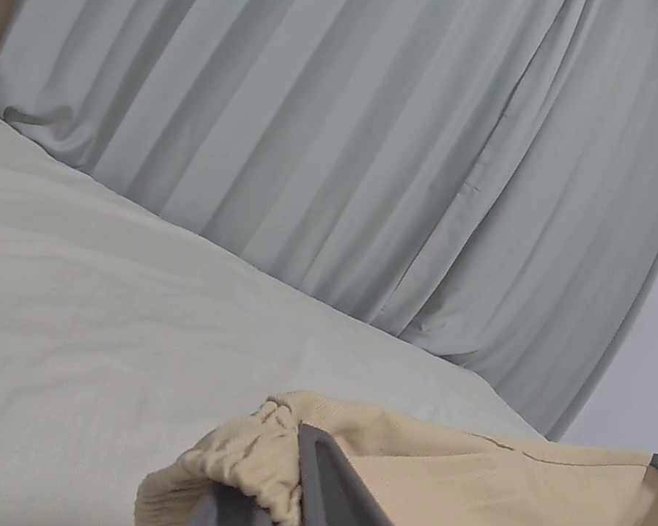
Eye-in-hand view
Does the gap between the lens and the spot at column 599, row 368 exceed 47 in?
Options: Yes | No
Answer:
Yes
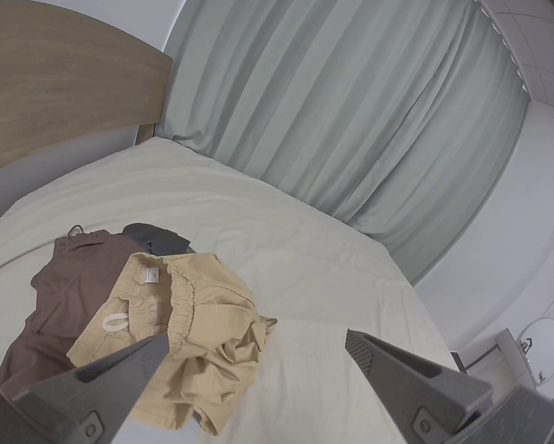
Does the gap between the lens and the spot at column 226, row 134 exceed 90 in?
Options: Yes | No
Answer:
No
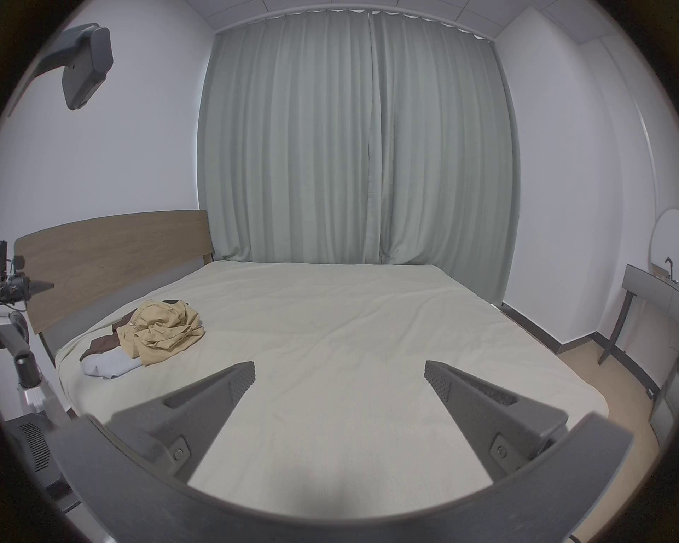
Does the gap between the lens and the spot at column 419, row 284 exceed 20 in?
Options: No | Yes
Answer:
Yes
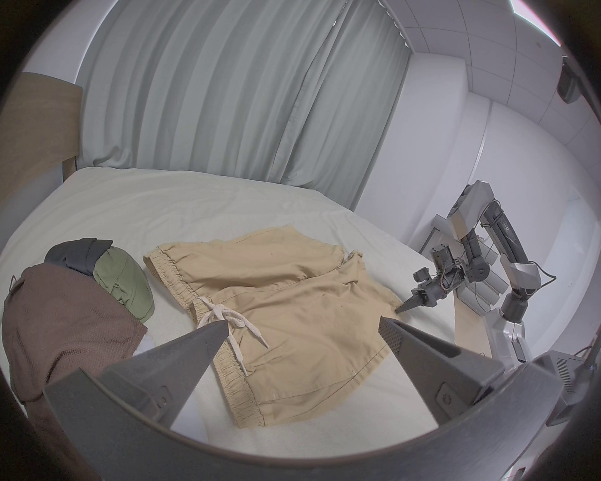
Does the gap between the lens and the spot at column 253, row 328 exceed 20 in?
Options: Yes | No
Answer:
No
